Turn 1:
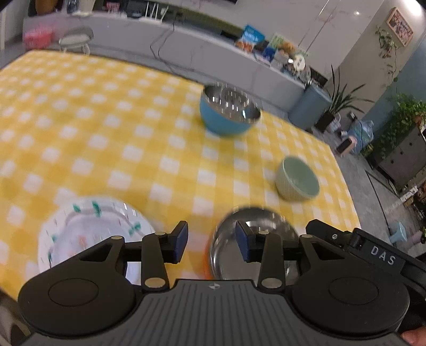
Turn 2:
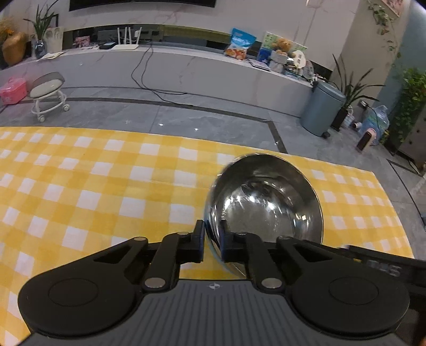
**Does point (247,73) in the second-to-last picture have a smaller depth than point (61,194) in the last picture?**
no

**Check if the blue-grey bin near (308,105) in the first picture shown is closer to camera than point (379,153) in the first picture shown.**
yes

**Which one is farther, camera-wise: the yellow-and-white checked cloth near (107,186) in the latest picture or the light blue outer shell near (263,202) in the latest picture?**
the yellow-and-white checked cloth

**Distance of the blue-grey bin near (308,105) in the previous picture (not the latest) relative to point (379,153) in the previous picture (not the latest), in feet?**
~4.6 ft

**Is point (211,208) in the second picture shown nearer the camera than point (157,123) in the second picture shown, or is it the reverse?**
point (211,208) in the second picture shown

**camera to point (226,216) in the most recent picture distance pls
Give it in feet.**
~0.6 ft

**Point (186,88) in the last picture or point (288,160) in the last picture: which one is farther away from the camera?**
point (186,88) in the last picture

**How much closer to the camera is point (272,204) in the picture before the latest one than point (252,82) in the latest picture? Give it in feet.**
3.1 ft

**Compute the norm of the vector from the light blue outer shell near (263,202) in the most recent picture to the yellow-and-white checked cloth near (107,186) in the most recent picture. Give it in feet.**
~0.6 ft

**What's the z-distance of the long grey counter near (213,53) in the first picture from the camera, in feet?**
~4.3 ft

